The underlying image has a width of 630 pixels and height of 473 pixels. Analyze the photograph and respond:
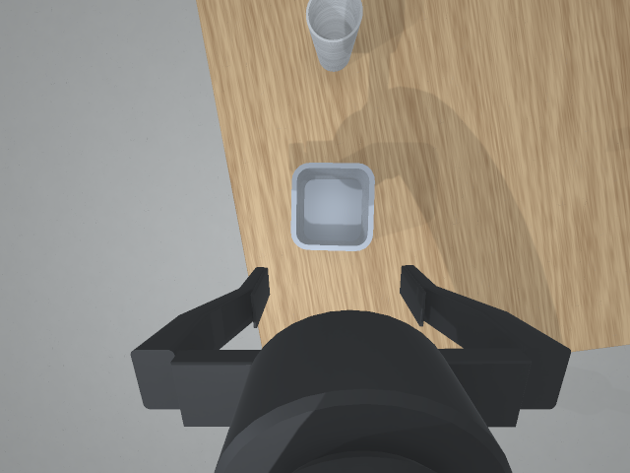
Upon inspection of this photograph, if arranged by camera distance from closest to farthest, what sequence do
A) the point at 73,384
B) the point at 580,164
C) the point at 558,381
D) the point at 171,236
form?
the point at 558,381 < the point at 580,164 < the point at 171,236 < the point at 73,384

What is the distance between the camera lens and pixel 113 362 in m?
1.18

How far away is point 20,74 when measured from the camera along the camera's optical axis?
1145 millimetres

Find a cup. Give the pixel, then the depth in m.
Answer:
[334,27], 0.387 m

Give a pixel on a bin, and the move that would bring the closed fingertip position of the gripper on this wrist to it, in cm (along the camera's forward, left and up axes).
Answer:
(333, 206), offset (27.3, -1.8, 7.3)

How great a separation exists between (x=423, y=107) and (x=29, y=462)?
2148 millimetres

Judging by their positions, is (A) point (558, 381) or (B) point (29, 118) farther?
(B) point (29, 118)

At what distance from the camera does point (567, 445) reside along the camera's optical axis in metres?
1.06

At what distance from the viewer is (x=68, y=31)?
3.671ft

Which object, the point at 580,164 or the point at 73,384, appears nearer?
the point at 580,164

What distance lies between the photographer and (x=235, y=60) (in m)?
0.42

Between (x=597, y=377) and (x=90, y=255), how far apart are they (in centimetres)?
216.0

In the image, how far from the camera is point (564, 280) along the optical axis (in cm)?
40.5

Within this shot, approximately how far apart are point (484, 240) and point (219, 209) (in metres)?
0.98

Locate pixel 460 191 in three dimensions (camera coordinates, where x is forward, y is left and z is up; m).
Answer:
(0.410, -0.226, 0.070)

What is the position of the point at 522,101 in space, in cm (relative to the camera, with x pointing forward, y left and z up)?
(39.6, -31.2, 20.4)

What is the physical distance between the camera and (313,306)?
0.44 m

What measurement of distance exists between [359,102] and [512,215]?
29.3 cm

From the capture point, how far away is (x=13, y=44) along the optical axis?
3.741 ft
